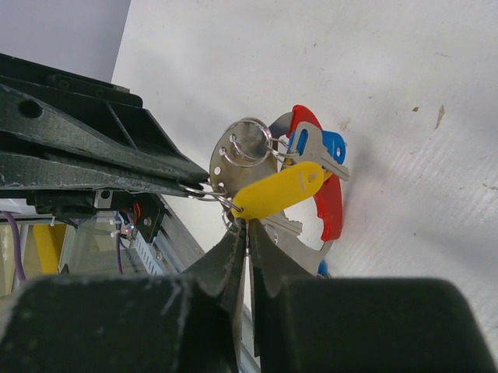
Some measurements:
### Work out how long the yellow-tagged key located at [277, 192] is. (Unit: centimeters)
4.8 cm

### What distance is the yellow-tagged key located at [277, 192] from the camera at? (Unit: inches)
5.7 in

